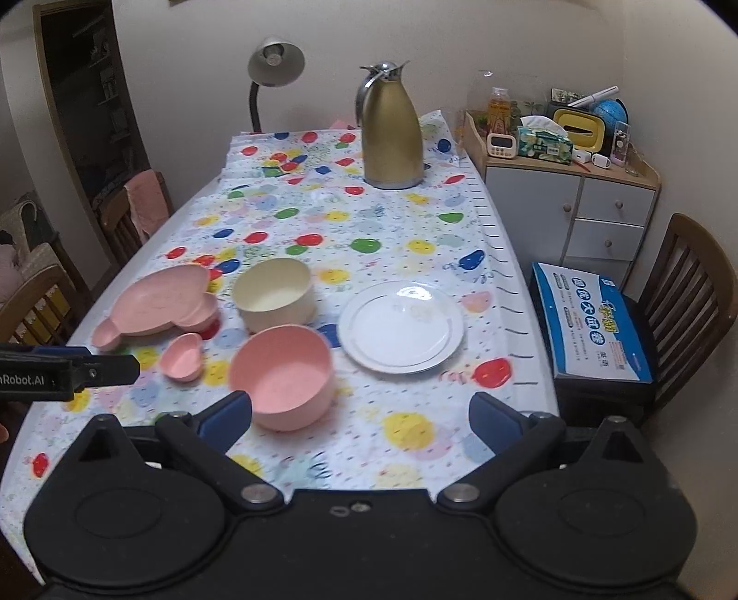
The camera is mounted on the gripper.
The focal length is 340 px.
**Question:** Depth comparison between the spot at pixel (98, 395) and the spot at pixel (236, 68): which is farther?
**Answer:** spot at pixel (236, 68)

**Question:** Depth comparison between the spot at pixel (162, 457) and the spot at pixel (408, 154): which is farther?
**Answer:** spot at pixel (408, 154)

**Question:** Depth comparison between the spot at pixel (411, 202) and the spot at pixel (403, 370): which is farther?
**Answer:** spot at pixel (411, 202)

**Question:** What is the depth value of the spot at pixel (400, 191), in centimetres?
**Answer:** 70.2

